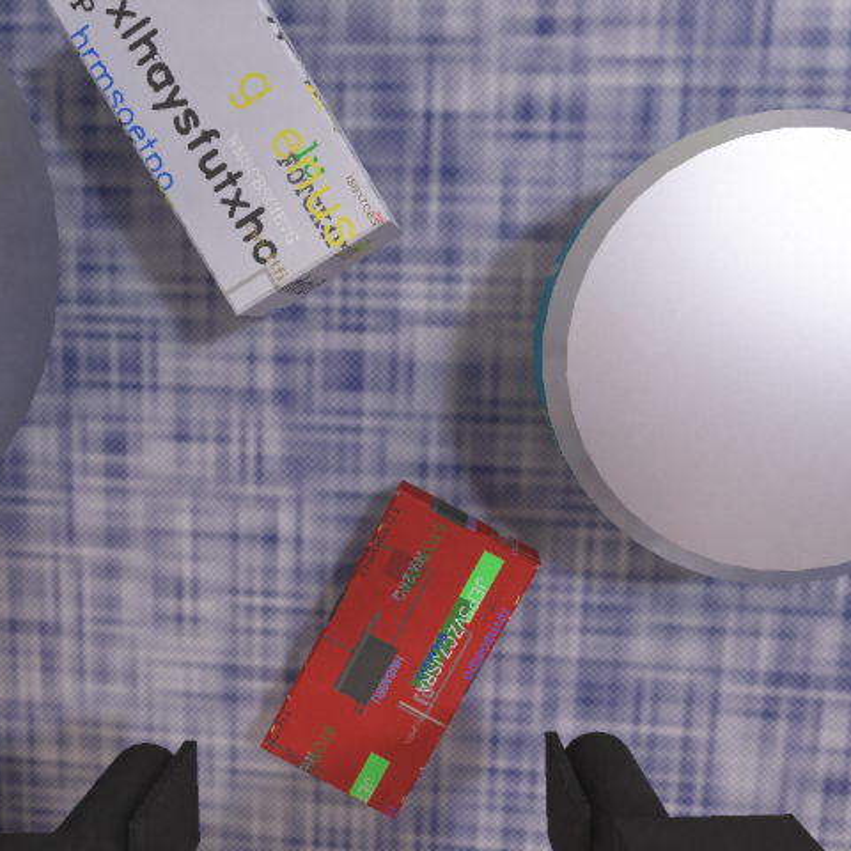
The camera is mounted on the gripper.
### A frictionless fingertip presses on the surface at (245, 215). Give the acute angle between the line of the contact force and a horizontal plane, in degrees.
90

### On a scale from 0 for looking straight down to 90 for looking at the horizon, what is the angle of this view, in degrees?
9

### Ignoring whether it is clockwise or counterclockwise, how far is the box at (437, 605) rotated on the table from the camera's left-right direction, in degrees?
62

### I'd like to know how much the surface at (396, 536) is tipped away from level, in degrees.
0

